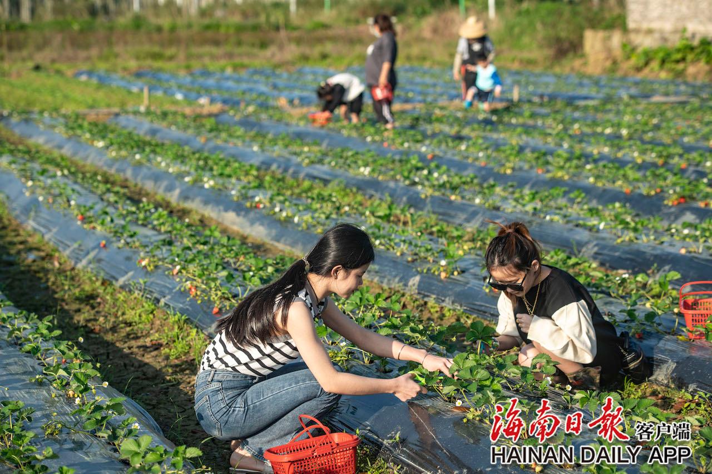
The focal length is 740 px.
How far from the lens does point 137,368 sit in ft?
15.2

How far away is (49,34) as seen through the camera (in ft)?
97.7

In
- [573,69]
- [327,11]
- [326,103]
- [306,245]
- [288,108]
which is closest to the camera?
[306,245]

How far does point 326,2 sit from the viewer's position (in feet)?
134

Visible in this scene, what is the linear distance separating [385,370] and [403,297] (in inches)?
62.4

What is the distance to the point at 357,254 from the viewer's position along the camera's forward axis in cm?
310

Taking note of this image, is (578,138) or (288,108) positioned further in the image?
(288,108)

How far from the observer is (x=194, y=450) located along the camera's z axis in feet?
9.25

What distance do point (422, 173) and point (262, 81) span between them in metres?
13.7

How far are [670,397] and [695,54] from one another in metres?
17.3

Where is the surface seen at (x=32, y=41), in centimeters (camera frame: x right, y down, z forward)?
(-1284, -775, 2922)

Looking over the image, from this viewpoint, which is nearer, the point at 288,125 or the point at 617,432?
the point at 617,432

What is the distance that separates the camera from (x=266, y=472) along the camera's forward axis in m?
3.26

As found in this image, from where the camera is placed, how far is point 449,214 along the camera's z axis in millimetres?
7191

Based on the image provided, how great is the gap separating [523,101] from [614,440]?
12.8 metres

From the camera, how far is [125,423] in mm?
3125

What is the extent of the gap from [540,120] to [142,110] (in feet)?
25.4

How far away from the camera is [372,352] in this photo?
359 centimetres

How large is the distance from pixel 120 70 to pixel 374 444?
2267 cm

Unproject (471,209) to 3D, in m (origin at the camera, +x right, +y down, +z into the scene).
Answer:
(1.12, -0.27, 7.14)

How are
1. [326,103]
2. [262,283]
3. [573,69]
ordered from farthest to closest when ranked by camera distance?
[573,69], [326,103], [262,283]

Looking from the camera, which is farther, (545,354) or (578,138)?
(578,138)

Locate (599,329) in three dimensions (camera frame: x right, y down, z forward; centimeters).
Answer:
(126, 48, 382)
